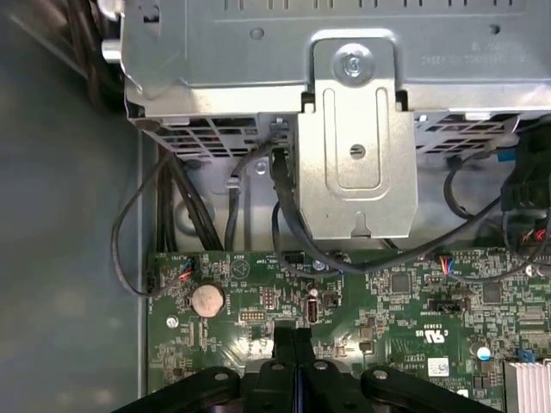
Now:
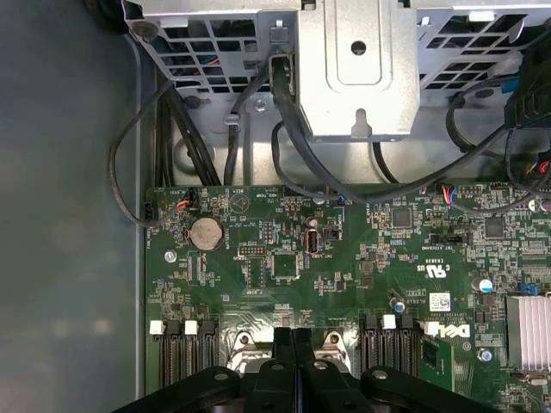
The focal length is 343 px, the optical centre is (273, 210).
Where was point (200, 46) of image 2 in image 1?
[201, 131]
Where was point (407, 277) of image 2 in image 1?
[406, 342]
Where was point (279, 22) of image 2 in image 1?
[279, 120]
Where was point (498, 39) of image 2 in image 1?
[494, 126]
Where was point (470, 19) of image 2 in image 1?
[466, 118]
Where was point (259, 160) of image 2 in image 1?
[260, 223]
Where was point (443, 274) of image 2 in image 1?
[442, 340]
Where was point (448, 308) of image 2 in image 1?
[446, 373]
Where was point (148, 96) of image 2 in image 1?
[149, 163]
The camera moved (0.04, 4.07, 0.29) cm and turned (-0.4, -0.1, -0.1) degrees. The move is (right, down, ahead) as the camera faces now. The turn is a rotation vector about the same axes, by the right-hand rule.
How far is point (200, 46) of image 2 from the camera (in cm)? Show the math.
In image 1: (201, 131)
Lens distortion: small
Corrected for the turn = (201, 131) rotated by (0.4, 0.1, 0.1) degrees = (202, 128)
Disparity in y = 128 - 46 = 82 px
Pixels from centre = 128 - 210 = -82 px
Depth = (focal length · move down - pixels from centre · move ahead) / disparity = (343 · 4.07 - (-82) · 0.29) / 82 = (1396.01 - (-23.78)) / 82 = 1419.79 / 82 = 17.3 cm
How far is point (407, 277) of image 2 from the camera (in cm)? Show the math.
In image 1: (406, 342)
Lens distortion: small
Corrected for the turn = (406, 342) rotated by (0.4, 0.1, 0.1) degrees = (406, 340)
Disparity in y = 340 - 277 = 63 px
Pixels from centre = 340 - 210 = 130 px
Depth = (focal length · move down - pixels from centre · move ahead) / disparity = (343 · 4.07 - 130 · 0.29) / 63 = (1396.01 - 37.7) / 63 = 1358.31 / 63 = 21.6 cm
